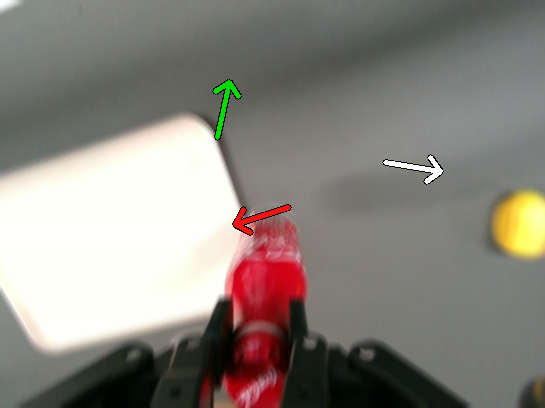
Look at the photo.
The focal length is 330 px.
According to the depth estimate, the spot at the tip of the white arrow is 41.1 cm from the camera.
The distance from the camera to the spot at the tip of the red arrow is 43.7 cm.
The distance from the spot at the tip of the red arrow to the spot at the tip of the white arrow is 27.1 cm.
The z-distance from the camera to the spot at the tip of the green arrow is 38.9 cm.
